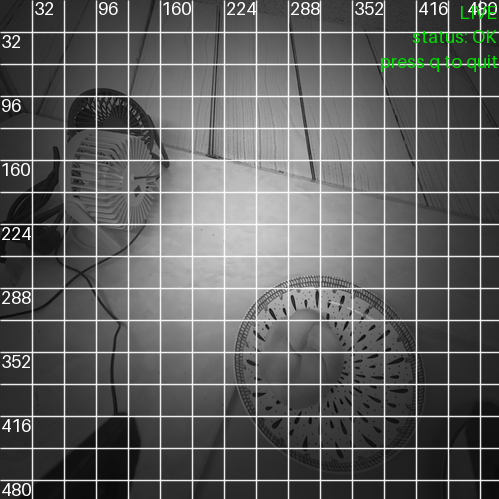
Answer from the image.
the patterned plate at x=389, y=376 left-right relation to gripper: right
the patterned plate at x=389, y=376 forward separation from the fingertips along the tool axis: 17.7 cm
